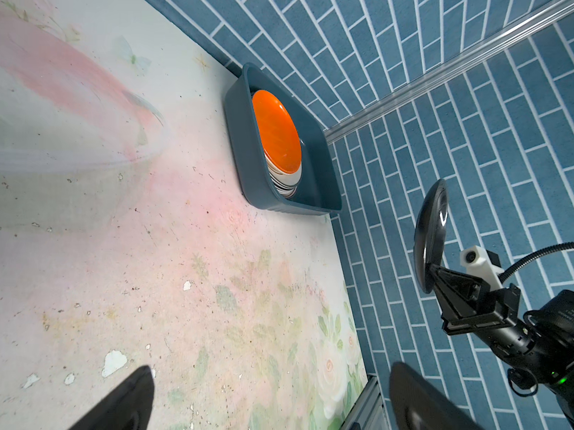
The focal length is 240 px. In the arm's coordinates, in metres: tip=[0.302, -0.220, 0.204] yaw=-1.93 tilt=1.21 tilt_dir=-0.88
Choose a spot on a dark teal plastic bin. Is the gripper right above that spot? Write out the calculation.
Dark teal plastic bin: at (249, 158)
Where the gripper would land: (79, 374)
Gap right in the image ≈ 0.129 m
Gap up in the image ≈ 0.287 m
Image right, in the arm's axes = (cos(yaw), sin(yaw)) = (cos(-1.93), sin(-1.93)) = (-0.352, -0.936)
Image up, in the arm's axes = (-sin(yaw), cos(yaw)) = (0.936, -0.352)
Move = gap right × image right + gap up × image up = 0.129 × (-0.352, -0.936) + 0.287 × (0.936, -0.352) = (0.223, -0.222) m
Goal = tip + move = (0.302, -0.220) + (0.223, -0.222) = (0.525, -0.442) m
Length of the move = √(0.223² + (-0.222)²) = 0.315 m
Lined up (within 0.02 m)? 0.315 ≥ 0.02, so no
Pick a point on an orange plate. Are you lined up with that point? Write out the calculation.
Orange plate: at (281, 144)
Where the gripper would land: (79, 374)
Gap right in the image ≈ 0.194 m
Gap up in the image ≈ 0.360 m
Image right, in the arm's axes = (cos(yaw), sin(yaw)) = (cos(-1.93), sin(-1.93)) = (-0.352, -0.936)
Image up, in the arm's axes = (-sin(yaw), cos(yaw)) = (0.936, -0.352)
Move = gap right × image right + gap up × image up = 0.194 × (-0.352, -0.936) + 0.360 × (0.936, -0.352) = (0.269, -0.308) m
Goal = tip + move = (0.302, -0.220) + (0.269, -0.308) = (0.571, -0.528) m
Length of the move = √(0.269² + (-0.308)²) = 0.409 m
Lined up (within 0.02 m)? 0.409 ≥ 0.02, so no
